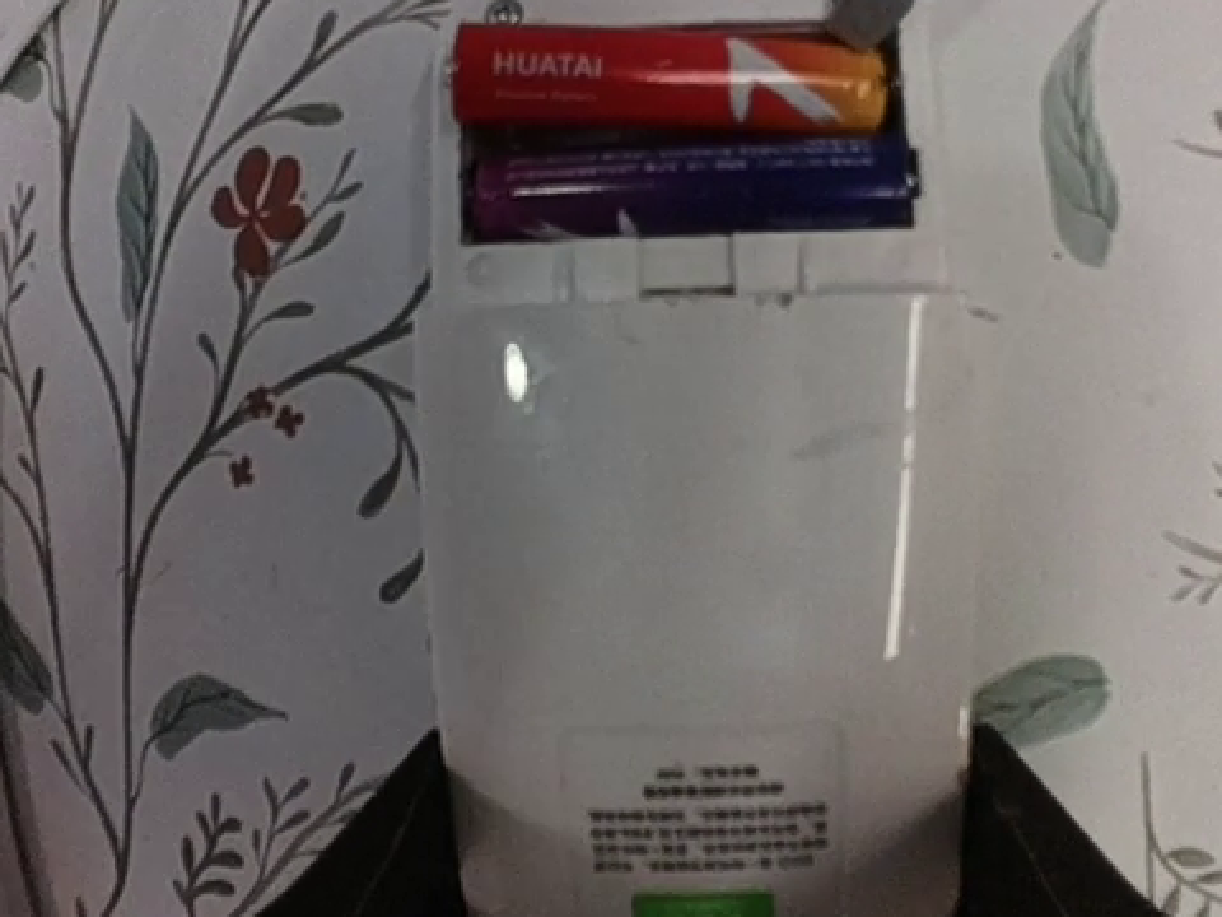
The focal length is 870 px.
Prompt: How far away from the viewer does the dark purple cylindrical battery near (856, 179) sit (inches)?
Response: 3.3 inches

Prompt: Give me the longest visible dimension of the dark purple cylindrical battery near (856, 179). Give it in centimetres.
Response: 4.5 centimetres

